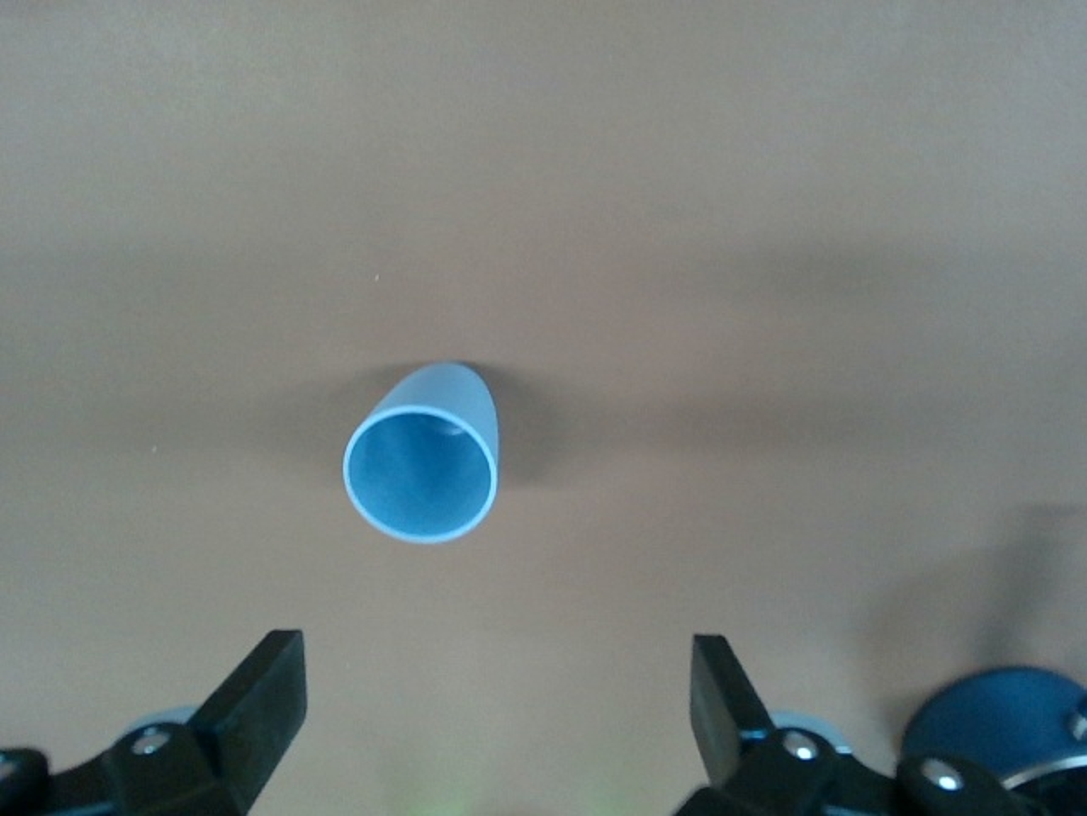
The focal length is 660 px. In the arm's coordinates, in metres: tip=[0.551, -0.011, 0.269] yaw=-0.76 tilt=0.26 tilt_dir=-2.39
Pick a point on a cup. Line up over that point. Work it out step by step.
Cup: at (420, 459)
Where the gripper would land: (532, 349)
Error right in the picture ≈ -0.069 m
Error up in the picture ≈ -0.062 m
Picture right, in the arm's axes = (cos(yaw), sin(yaw)) = (cos(-0.76), sin(-0.76)) = (0.725, -0.689)
Picture up, in the arm's axes = (-sin(yaw), cos(yaw)) = (0.689, 0.725)
Move = error right · picture right + error up · picture up = -0.069 · (0.725, -0.689) + (-0.062) · (0.689, 0.725) = (-0.093, 0.003) m
New position = tip + move = (0.551, -0.011) + (-0.093, 0.003) = (0.458, -0.008) m
Length of the move = √((-0.093)² + 0.003²) = 0.093 m
Lined up before the move (within 0.02 m)? 0.093 ≥ 0.02, so no
